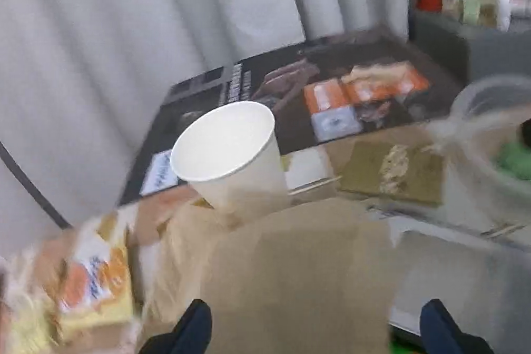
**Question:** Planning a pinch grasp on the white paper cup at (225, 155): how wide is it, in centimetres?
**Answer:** 6.8 cm

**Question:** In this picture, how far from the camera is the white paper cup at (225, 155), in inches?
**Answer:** 8.2 in

